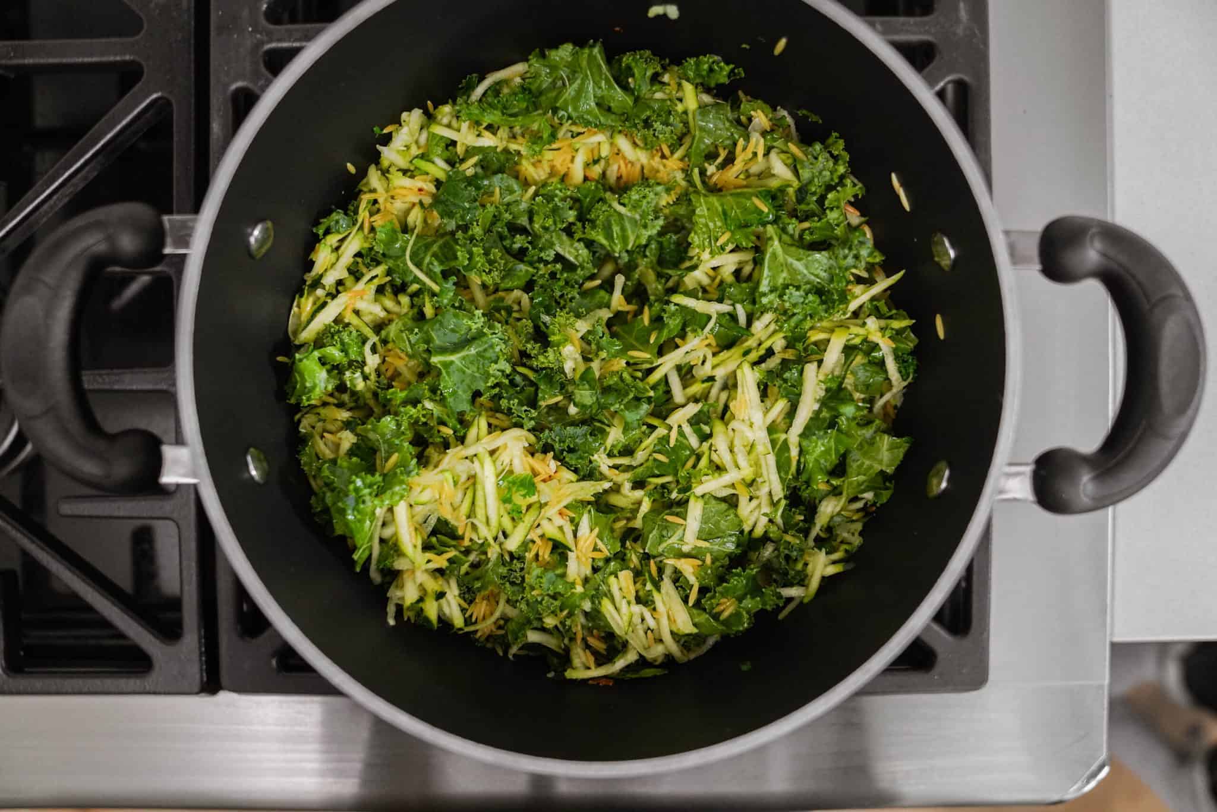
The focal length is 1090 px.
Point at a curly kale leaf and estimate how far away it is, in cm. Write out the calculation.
Pixel: (464, 354)
Opposite edges: (444, 311), (482, 392)
Apparent size = √((482 - 444)² + (392 - 311)²) = 89 px
True size ≈ 3.5 cm
Distance from the camera = focal length × true size / apparent size = 1090 × 3.5 / 89 = 42.9 cm
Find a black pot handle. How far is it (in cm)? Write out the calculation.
Pixel: (1147, 365)
Opposite edges: (1120, 499), (1129, 232)
Apparent size = √((1129 - 1120)² + (499 - 232)²) = 267 px
True size ≈ 9.1 cm
Distance from the camera = focal length × true size / apparent size = 1090 × 9.1 / 267 = 37.1 cm
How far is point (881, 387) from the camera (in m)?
0.444
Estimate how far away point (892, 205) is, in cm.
44.1
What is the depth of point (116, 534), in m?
0.489
